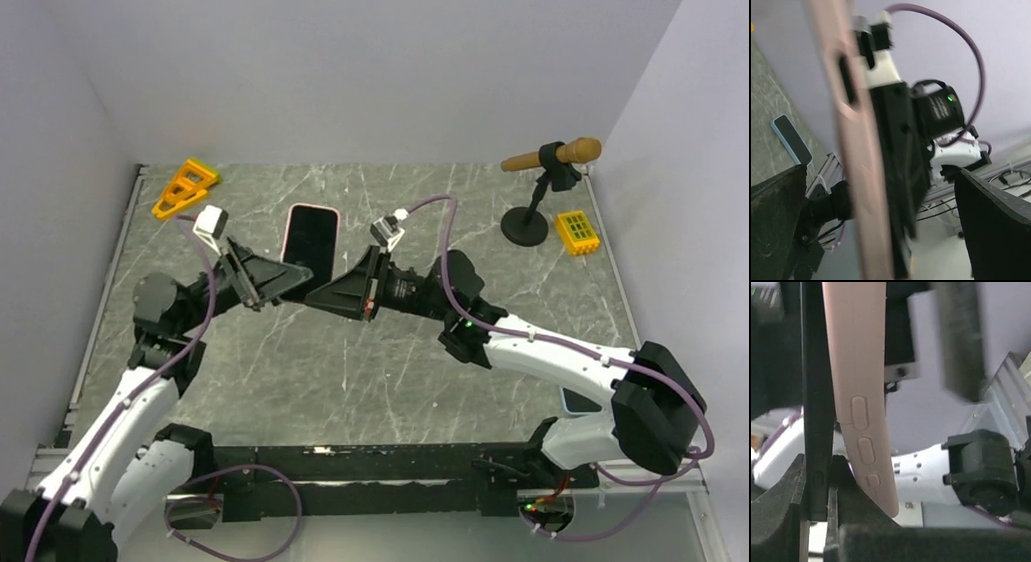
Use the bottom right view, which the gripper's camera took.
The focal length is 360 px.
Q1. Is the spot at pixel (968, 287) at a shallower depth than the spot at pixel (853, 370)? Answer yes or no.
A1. no

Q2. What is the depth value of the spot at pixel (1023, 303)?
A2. 24.8 inches

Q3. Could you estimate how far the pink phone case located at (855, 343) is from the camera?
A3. 3.7 inches

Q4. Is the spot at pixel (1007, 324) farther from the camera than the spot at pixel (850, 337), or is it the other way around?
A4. the spot at pixel (1007, 324)

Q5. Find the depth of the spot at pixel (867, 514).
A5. 3.3 inches

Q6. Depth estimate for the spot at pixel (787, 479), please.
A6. 4.1 inches

